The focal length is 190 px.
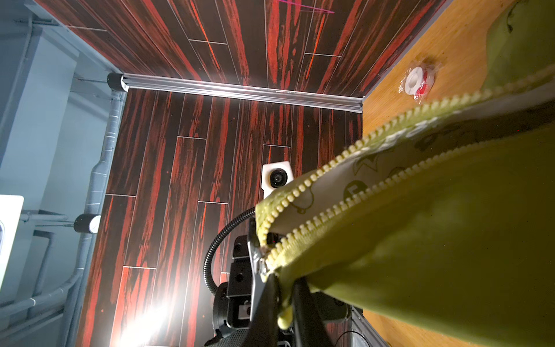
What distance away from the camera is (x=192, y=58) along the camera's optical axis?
632mm

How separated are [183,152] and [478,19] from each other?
33.52 inches

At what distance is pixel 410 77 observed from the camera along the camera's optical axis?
17.45 inches

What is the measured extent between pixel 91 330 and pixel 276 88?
102.1cm

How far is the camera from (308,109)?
820mm

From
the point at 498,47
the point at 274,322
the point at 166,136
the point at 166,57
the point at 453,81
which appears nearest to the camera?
the point at 274,322

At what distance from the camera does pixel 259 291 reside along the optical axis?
12.2 centimetres

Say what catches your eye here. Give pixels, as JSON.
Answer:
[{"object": "pale green zipper teeth", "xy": [345, 156]}]

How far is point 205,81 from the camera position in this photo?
2.506 ft

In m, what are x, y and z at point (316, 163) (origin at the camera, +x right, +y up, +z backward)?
(0.135, 0.031, -0.787)

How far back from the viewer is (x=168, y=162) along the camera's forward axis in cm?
74.3

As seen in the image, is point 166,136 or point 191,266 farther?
point 166,136

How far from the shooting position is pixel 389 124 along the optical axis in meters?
0.09

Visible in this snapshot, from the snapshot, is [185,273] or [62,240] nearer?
[185,273]

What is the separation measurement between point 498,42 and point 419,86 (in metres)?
0.18

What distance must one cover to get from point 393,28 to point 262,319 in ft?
2.07

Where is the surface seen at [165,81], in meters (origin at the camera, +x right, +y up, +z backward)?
(-0.469, 0.334, -0.769)

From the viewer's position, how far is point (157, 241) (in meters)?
0.70
